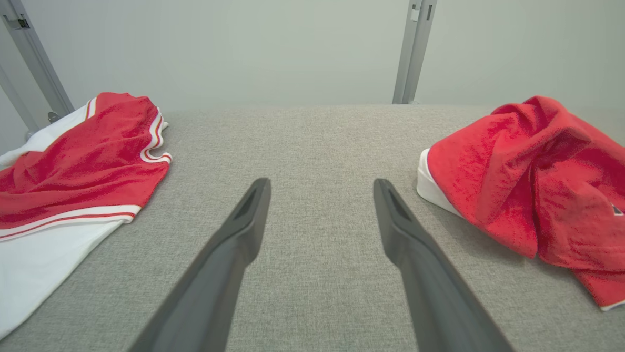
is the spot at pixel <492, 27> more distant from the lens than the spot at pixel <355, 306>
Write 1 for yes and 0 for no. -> 1
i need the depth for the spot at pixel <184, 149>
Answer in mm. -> 327
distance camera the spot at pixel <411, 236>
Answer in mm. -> 81
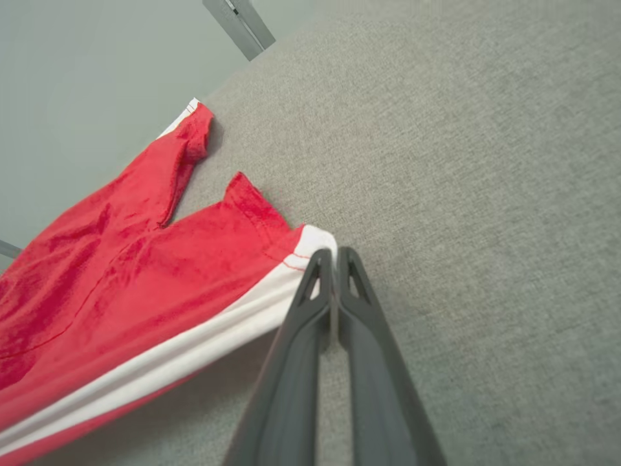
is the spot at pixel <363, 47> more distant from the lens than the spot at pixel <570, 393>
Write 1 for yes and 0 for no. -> 1
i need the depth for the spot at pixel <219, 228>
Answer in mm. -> 191
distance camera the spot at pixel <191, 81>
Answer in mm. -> 714
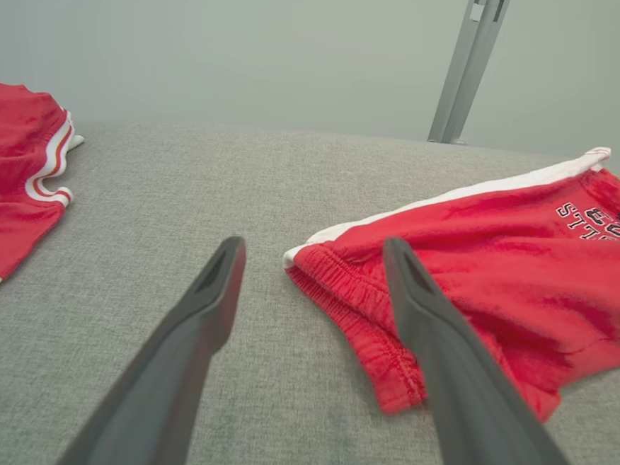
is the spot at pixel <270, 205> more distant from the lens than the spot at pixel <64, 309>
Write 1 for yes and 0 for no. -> 1
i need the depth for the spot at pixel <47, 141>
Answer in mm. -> 273
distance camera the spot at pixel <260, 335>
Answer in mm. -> 177
